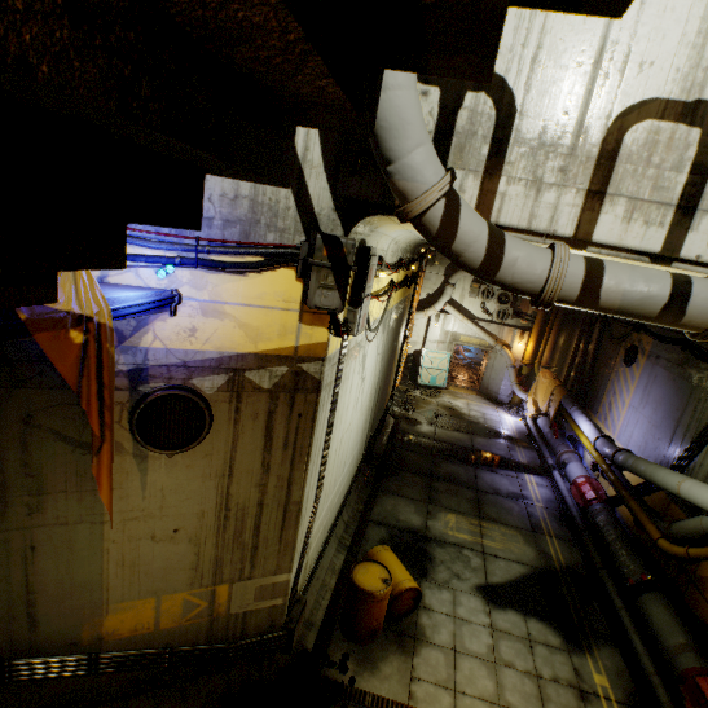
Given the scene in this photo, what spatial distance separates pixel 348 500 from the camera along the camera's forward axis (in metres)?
10.9

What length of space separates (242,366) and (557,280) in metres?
3.44

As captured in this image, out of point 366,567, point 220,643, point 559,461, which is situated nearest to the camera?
point 220,643

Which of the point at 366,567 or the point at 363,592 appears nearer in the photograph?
the point at 363,592

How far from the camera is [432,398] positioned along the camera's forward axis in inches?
823

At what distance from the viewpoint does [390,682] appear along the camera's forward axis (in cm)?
674

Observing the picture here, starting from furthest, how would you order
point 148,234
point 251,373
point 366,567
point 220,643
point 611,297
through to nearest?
point 366,567 > point 220,643 > point 251,373 > point 148,234 > point 611,297

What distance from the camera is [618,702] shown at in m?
6.95

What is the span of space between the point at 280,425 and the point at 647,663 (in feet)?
27.7

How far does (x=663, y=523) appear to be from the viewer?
940 cm

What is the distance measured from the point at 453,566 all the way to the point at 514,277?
8127 mm

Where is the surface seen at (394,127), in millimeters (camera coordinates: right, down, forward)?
(338, -1876, 3461)

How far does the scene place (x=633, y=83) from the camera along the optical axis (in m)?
3.80

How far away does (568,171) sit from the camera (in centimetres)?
407

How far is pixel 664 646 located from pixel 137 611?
9330mm

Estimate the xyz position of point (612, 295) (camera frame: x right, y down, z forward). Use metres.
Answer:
(2.38, -0.53, 3.69)

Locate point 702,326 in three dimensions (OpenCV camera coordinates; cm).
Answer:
(318, -25, 363)

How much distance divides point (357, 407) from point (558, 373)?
16811 mm

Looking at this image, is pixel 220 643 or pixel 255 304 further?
pixel 220 643

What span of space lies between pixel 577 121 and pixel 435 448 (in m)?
12.9

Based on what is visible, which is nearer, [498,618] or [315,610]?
[315,610]

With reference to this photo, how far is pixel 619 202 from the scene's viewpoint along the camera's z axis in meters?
4.02

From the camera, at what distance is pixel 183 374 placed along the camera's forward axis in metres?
4.63
